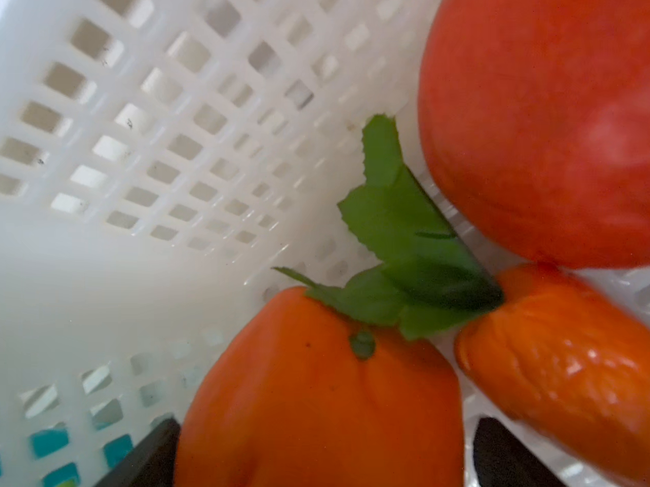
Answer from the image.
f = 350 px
closer to fingertips, the red tomato at (614, 98) vs the carrot at (570, 366): the carrot
